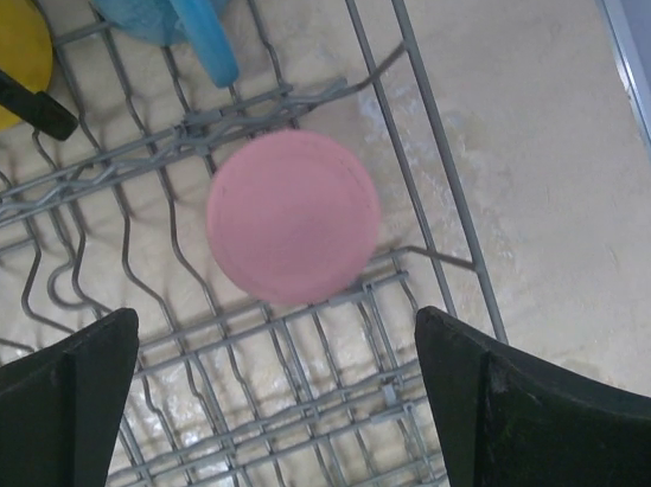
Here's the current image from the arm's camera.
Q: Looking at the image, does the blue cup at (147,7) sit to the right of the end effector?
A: no
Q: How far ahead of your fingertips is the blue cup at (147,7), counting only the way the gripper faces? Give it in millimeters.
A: roughly 153 millimetres
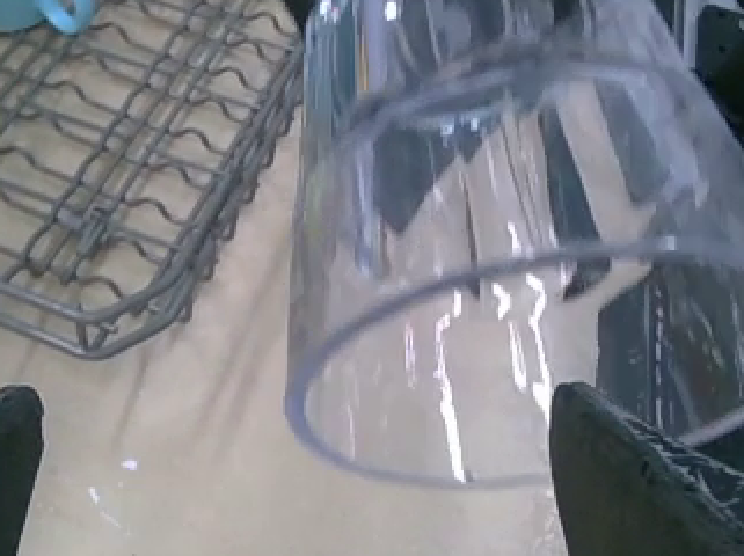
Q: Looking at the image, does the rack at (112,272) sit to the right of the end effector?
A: no
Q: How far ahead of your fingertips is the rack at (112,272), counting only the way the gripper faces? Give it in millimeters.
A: roughly 246 millimetres
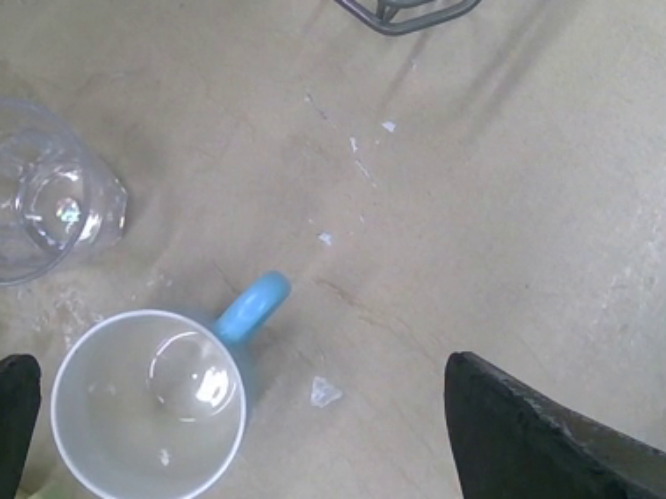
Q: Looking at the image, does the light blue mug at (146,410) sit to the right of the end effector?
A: no
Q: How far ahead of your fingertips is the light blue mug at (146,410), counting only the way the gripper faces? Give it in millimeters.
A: roughly 112 millimetres
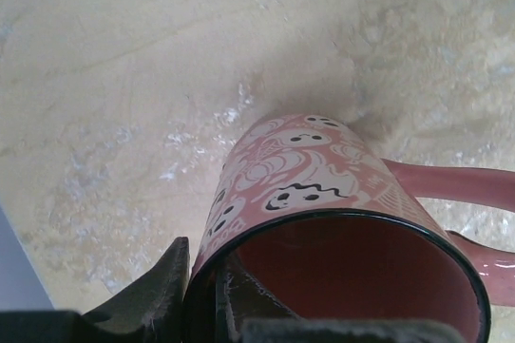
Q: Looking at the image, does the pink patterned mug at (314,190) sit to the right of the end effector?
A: yes
